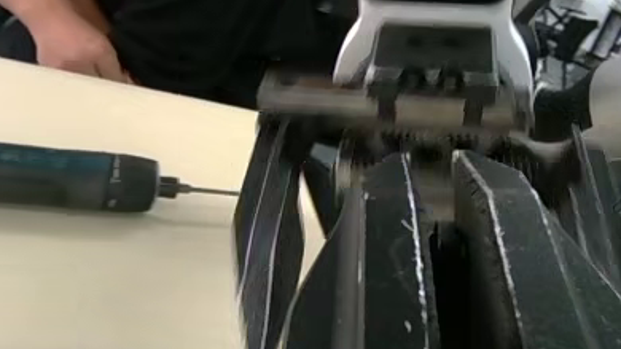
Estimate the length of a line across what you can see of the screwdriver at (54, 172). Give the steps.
True span ≈ 3.5 cm
Edge pixels: (52, 206), (56, 151)
Apparent span = √((56 − 52)² + (206 − 151)²) = 55 px
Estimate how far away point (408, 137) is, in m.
0.17
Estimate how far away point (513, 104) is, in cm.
17.0
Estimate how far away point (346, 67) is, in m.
0.19
